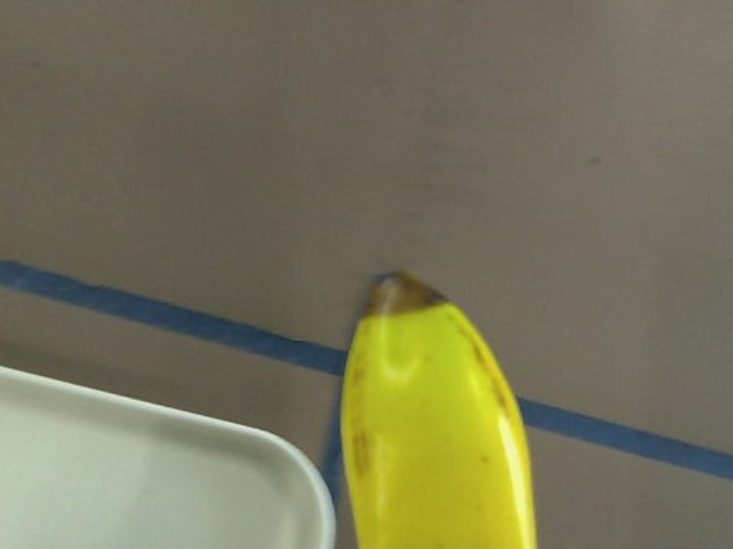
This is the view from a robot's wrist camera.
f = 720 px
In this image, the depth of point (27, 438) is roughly 257 millimeters.
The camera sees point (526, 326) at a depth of 283 millimeters.
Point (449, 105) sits 298 millimeters from the camera.
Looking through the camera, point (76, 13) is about 292 millimeters away.
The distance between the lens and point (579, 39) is 309 millimeters.
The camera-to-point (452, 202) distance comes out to 290 millimeters.
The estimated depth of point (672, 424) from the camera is 280 millimeters.
